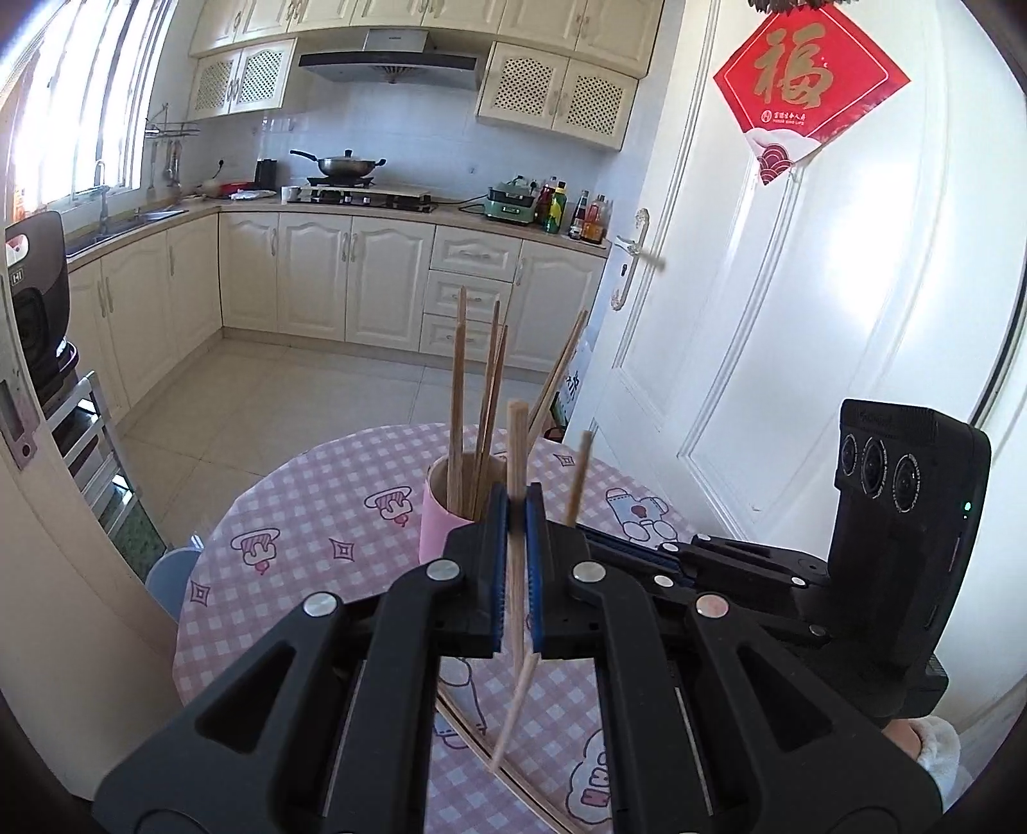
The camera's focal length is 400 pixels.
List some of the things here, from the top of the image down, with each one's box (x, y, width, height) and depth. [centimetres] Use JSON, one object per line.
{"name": "white door", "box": [478, 43, 91, 86], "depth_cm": 151.0}
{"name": "white door", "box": [553, 60, 84, 90], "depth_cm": 158.4}
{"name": "green kitchen appliance", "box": [484, 176, 54, 49], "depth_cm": 173.3}
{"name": "gas stove", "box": [295, 178, 140, 35], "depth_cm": 170.9}
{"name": "white door", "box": [219, 212, 59, 120], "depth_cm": 156.4}
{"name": "white door", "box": [277, 213, 75, 128], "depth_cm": 165.1}
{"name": "white door", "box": [168, 216, 54, 140], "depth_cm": 139.7}
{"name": "white door", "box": [345, 217, 90, 134], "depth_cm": 176.1}
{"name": "white door", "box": [506, 242, 99, 129], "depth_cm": 183.3}

